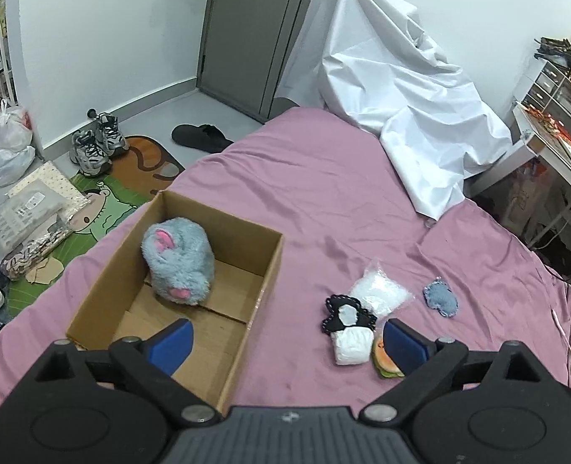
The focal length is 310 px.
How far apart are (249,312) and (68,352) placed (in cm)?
27.6

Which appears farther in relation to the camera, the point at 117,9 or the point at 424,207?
the point at 117,9

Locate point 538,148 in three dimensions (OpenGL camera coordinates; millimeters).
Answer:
(522, 183, -470)

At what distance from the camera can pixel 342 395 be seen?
30.6 centimetres

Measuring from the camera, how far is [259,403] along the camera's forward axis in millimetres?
287

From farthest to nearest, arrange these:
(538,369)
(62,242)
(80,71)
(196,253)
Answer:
(80,71)
(62,242)
(196,253)
(538,369)

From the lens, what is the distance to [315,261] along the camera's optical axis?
0.411 metres

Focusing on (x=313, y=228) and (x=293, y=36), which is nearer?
(x=313, y=228)

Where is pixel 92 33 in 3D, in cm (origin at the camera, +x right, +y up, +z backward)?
(-70.6, 74.1, -80.7)

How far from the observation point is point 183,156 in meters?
1.134

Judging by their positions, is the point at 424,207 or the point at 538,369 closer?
the point at 538,369

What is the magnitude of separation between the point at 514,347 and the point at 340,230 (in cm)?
38.4

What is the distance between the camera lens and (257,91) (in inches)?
52.06

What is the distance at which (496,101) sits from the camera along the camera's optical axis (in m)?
0.778

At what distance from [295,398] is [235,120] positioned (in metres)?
1.304

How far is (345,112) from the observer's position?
2.144 feet

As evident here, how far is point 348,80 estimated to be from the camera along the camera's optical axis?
64.8cm

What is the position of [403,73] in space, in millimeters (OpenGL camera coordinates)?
(311, 424, -711)

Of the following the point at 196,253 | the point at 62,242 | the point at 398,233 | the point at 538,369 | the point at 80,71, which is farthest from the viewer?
the point at 80,71

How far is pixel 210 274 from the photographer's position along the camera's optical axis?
1.088 feet

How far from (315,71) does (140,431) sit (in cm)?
84.0

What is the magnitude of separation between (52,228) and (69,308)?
0.663 metres

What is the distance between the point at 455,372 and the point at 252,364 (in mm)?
274
